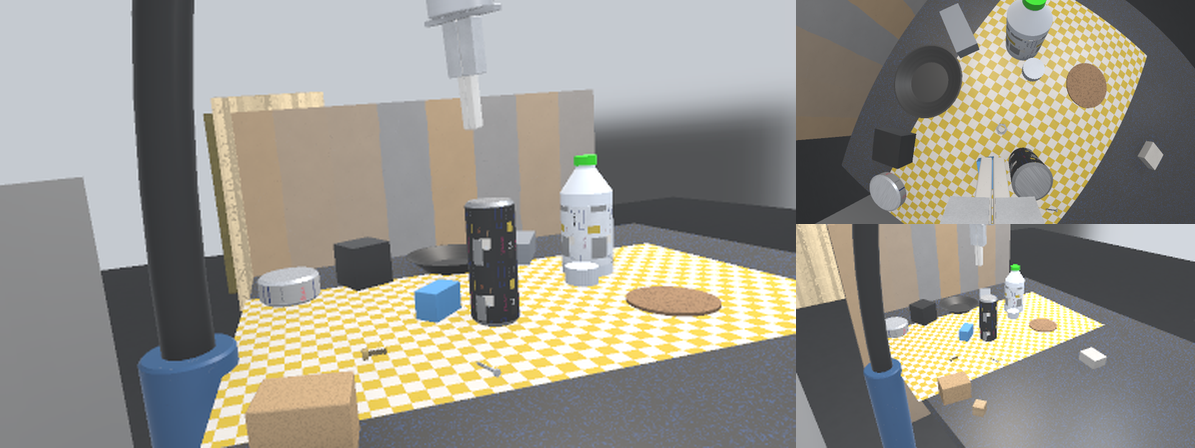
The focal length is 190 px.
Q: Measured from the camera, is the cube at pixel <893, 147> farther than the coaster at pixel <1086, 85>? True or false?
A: False.
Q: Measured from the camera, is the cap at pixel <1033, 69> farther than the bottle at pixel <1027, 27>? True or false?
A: True.
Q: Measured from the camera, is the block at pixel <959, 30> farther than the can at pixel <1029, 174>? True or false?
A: True.
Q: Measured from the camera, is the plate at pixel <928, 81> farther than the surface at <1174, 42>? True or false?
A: False.
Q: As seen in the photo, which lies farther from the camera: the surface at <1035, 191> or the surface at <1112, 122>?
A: The surface at <1112, 122>.
